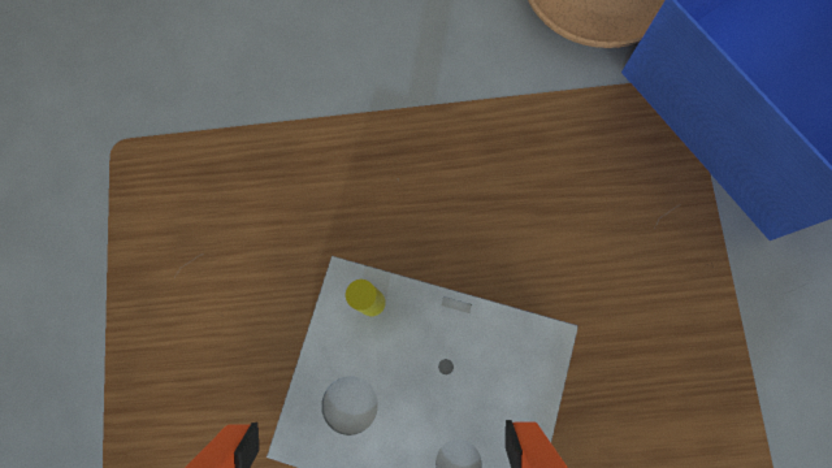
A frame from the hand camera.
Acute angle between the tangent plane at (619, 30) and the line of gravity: 89°
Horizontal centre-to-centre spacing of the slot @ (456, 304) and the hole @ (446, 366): 3.9 cm
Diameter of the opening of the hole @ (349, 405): 3.6 cm
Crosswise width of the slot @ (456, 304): 0.6 cm
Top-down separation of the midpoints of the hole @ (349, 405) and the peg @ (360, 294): 6.5 cm
